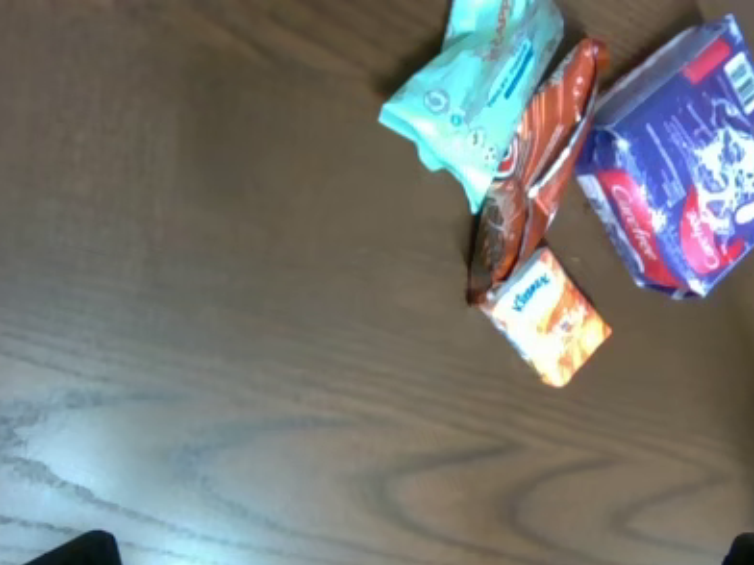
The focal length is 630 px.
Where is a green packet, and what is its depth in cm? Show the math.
Position in the image: (458, 104)
Edges: (427, 65), (521, 110)
Apparent span = sqrt((521 - 427)**2 + (110 - 65)**2) = 104 px
True span ~ 5.7 cm
Depth = focal length * true span / apparent span = 630 * 5.7 / 104 = 34.5 cm
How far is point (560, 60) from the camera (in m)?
0.39
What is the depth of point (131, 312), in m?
0.32
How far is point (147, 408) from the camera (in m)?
0.33
